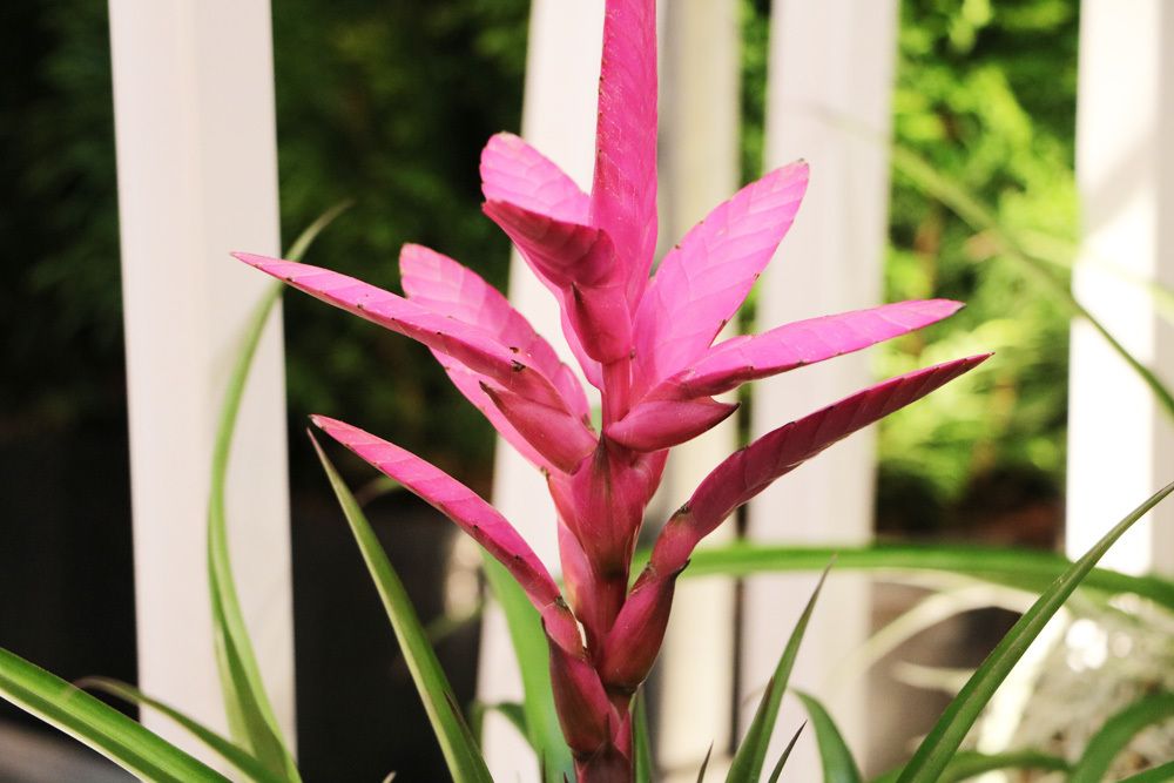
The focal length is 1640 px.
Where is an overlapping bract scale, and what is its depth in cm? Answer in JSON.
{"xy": [737, 492], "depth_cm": 36.2}
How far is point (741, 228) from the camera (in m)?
0.365
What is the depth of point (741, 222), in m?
0.366
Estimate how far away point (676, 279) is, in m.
0.368
